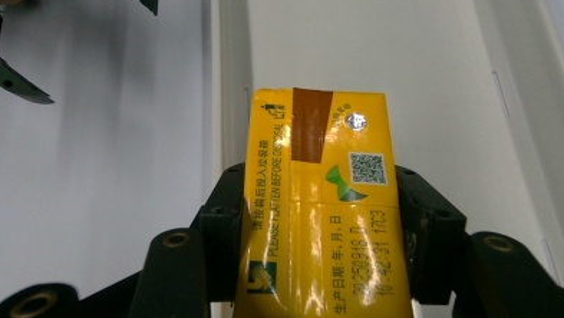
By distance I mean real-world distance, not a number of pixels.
spatial distance pixel [348, 224] to pixel [356, 270]:
1.0 centimeters
pixel [267, 85] depth:
21.8 centimeters
deeper object, pixel [356, 270] vs pixel [78, 237]:
pixel [78, 237]
viewer distance to pixel [348, 224]:
7.1 centimeters
pixel [208, 30] or pixel [131, 251] in front:
pixel [131, 251]
range to pixel [424, 116]:
20.6 centimeters
